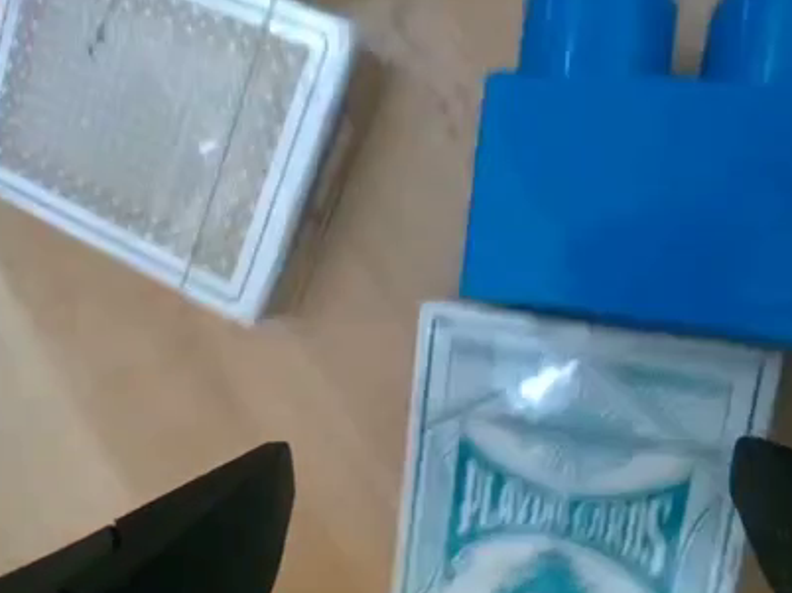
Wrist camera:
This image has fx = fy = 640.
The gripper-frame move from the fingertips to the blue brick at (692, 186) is 2.9 centimeters to the right, 4.5 centimeters up and 0.7 centimeters forward.
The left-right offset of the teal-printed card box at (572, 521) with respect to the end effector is 1.3 centimeters to the right.
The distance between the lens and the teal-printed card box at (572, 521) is 12.1 centimeters.
